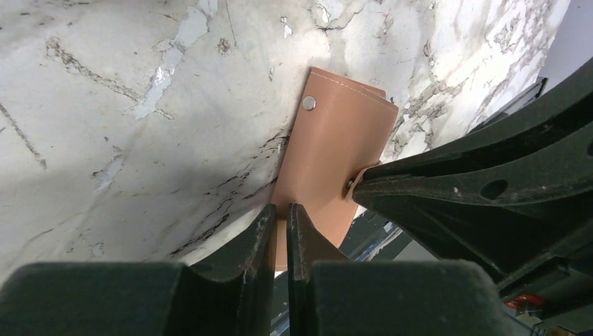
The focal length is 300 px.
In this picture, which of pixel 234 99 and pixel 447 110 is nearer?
pixel 234 99

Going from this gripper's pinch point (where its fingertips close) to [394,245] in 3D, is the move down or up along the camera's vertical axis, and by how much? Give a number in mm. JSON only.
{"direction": "down", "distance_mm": 66}

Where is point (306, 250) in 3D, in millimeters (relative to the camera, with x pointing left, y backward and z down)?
(-2, -87, 23)

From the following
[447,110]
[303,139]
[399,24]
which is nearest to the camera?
[303,139]

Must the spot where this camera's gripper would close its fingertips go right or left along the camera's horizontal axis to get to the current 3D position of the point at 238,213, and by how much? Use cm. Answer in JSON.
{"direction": "left", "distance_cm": 2.2}

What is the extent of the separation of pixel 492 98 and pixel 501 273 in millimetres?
348

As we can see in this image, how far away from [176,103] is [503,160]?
12.6 cm

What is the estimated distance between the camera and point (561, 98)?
0.334 feet

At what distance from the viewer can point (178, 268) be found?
35 millimetres

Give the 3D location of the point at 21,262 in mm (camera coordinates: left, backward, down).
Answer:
(84, -91, 27)

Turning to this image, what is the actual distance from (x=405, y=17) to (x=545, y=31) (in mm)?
423

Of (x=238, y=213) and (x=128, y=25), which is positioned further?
(x=238, y=213)

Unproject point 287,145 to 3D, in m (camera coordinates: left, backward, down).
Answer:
(0.006, -0.153, -0.013)

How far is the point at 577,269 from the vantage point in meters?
0.097

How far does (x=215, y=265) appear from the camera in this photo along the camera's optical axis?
0.073 m

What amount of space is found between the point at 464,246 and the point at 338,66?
10.8 cm

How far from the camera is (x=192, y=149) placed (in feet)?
0.381

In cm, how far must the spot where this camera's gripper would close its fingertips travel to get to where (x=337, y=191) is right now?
3.6

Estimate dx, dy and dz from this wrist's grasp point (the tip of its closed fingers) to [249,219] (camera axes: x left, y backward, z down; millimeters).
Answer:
(18, -8, 6)

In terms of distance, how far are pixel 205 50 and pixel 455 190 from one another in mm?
106

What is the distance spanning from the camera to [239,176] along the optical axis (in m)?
0.139

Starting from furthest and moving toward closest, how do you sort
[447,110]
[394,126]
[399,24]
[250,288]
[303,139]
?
1. [447,110]
2. [394,126]
3. [399,24]
4. [303,139]
5. [250,288]

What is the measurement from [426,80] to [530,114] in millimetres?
132

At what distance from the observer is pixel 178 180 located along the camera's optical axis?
4.63 inches

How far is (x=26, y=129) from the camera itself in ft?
0.259

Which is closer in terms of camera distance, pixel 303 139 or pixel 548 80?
pixel 303 139

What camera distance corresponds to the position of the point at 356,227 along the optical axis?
0.257 metres
